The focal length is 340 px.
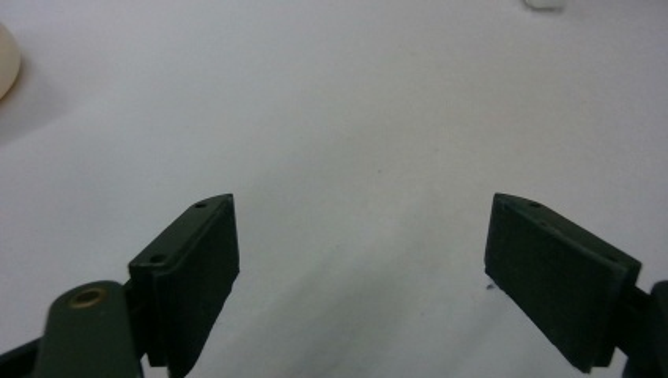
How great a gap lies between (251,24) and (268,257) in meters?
0.174

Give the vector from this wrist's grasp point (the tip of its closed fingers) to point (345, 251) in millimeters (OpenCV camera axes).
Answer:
(-5, 18, 29)

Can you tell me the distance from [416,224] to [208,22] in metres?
0.201

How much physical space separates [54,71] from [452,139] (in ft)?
0.794

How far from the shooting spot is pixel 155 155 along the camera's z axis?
173 millimetres

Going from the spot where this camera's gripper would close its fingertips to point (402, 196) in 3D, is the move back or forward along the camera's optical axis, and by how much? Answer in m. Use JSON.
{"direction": "forward", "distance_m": 0.044}

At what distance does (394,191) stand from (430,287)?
4.6 centimetres

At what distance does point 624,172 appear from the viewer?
0.163 meters

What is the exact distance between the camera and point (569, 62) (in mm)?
208

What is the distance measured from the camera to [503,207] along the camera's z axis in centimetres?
8.9

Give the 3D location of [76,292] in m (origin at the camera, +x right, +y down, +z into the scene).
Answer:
(-0.048, 0.019, 0.063)

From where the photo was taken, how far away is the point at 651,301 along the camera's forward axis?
0.061m

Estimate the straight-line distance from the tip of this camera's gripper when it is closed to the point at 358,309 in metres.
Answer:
0.041

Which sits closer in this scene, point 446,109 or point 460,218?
point 460,218

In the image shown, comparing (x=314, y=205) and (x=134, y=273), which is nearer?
(x=134, y=273)

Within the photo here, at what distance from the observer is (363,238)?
0.478 ft

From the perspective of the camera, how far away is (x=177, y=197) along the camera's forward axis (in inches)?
6.24

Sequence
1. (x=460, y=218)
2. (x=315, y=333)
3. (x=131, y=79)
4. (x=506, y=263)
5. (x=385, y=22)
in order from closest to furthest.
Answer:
(x=506, y=263), (x=315, y=333), (x=460, y=218), (x=131, y=79), (x=385, y=22)

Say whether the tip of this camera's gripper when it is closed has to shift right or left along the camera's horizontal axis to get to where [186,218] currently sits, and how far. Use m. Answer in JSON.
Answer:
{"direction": "left", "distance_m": 0.045}

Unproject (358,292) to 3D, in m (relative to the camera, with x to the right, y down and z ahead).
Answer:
(0.009, 0.040, 0.133)

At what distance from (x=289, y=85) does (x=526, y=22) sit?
0.170m

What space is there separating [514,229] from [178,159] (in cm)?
15.2

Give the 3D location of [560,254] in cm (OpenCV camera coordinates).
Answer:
(4.9, 1.4, 7.3)

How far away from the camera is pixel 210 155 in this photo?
17.2 centimetres

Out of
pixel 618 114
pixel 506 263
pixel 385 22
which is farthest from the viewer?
pixel 385 22

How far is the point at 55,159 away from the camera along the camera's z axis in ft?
0.563

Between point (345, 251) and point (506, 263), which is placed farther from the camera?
point (345, 251)
